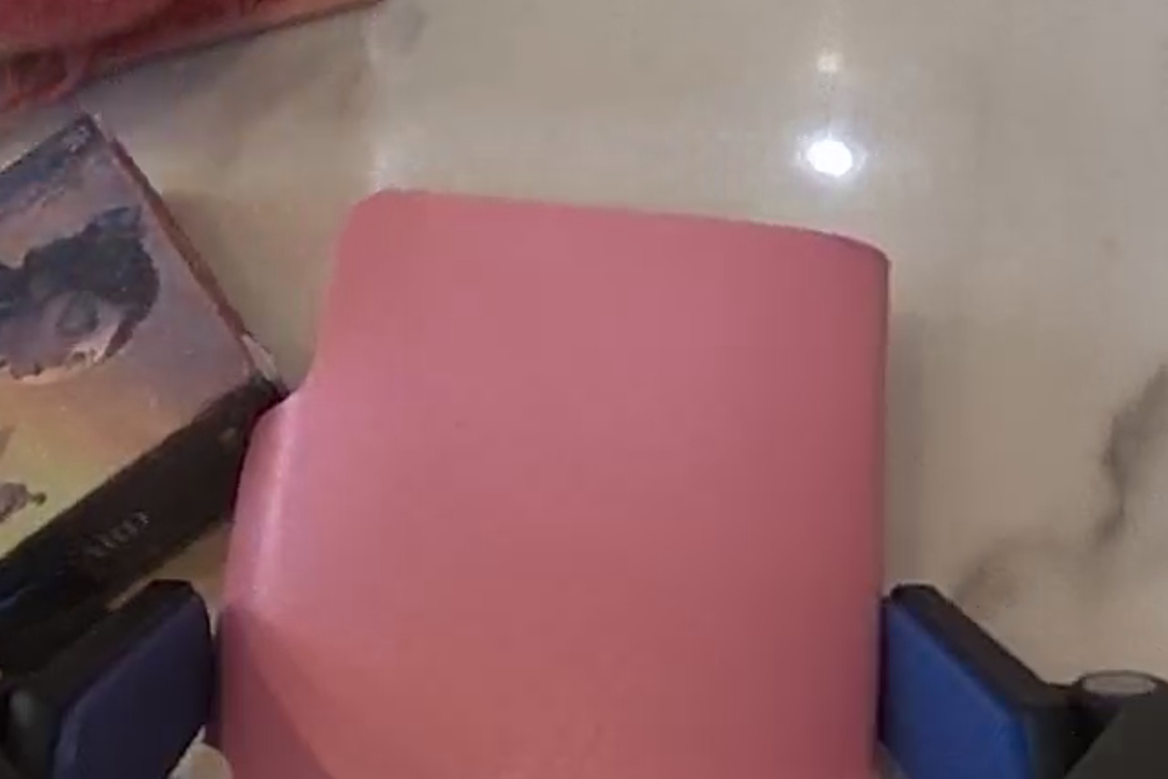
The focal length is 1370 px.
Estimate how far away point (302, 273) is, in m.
0.200
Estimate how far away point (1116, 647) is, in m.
0.156
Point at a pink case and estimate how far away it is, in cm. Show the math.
Location: (553, 572)
Edge pixels: (228, 594), (876, 630)
Size in pixels = √((876 − 228)² + (630 − 594)²) = 649 px
True size ≈ 6.4 cm
Depth = focal length × true size ÷ size in pixels = 1370 × 6.4 ÷ 649 = 13.5 cm
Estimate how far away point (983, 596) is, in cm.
16.3
